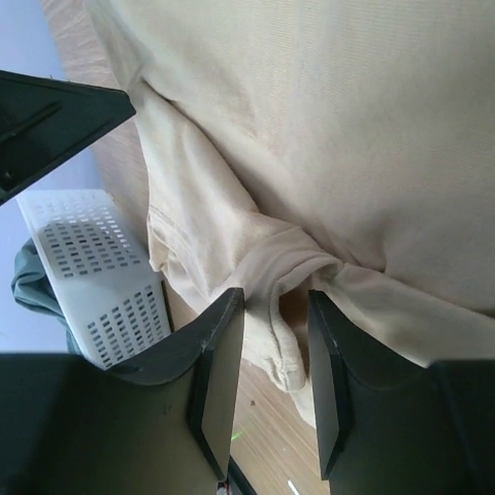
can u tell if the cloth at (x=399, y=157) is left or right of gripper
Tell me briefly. Hmm, right.
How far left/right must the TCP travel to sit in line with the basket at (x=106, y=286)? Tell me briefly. Around 17.6 centimeters to the left.
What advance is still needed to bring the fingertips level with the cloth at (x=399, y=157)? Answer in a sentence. That'd be 0.7 centimeters.
